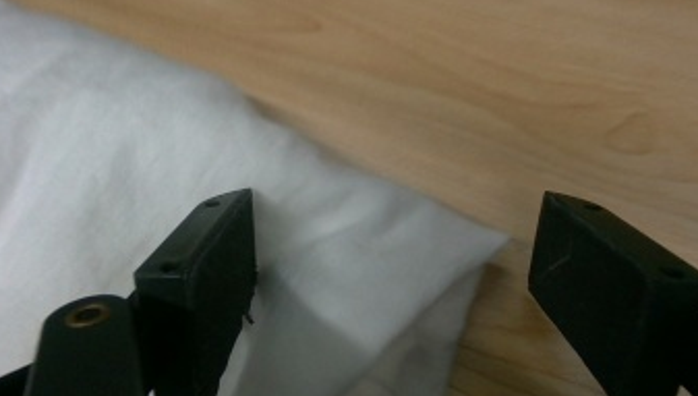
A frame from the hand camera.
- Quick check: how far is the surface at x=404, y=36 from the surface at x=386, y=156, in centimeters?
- 4.7 centimeters
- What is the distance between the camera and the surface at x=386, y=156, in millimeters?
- 135 millimeters
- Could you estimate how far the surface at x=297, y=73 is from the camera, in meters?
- 0.154 meters
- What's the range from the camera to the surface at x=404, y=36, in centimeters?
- 15.3 centimeters
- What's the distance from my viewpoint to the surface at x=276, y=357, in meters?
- 0.093 meters
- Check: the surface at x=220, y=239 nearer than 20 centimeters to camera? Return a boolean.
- True
